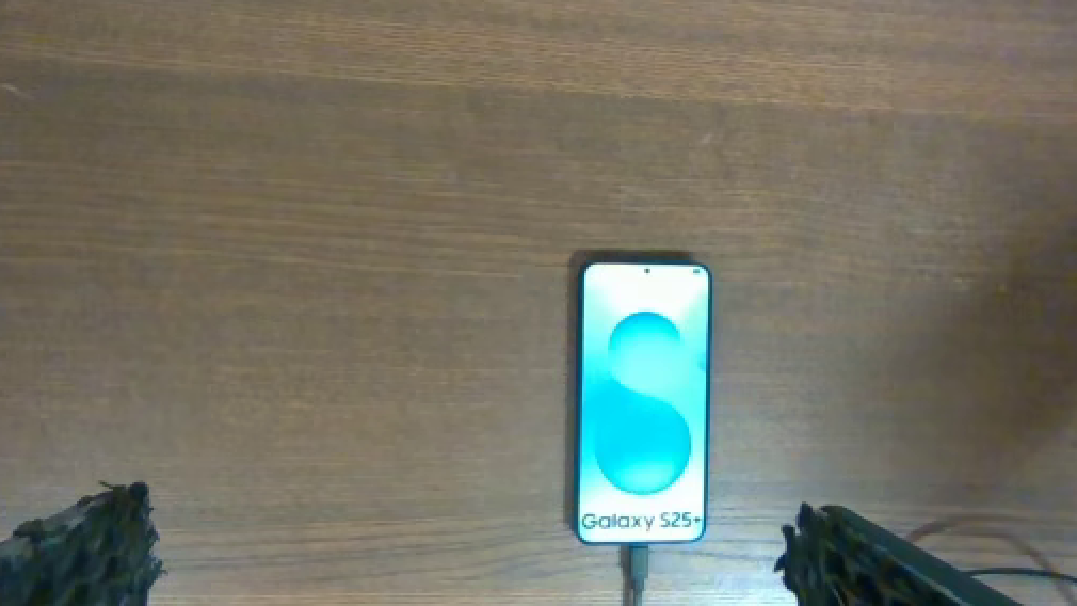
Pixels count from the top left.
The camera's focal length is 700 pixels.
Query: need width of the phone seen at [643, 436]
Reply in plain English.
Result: Something like 7.6 centimetres.
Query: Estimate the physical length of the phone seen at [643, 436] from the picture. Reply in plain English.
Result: close to 15.9 centimetres
